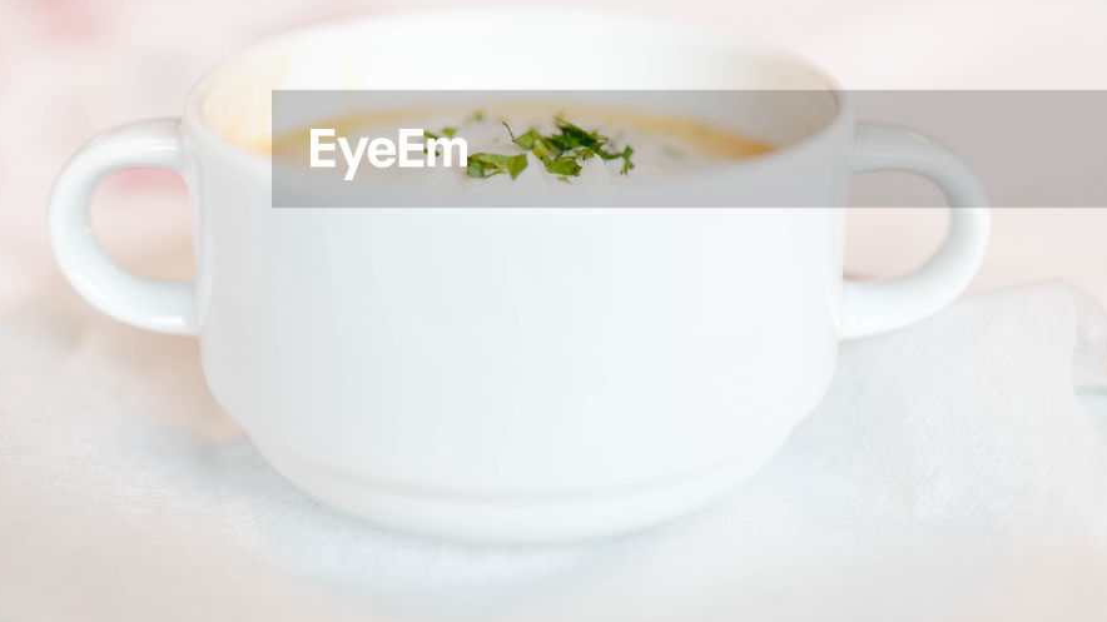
The distance between the lens and the creamy soup is 32.6 centimeters.
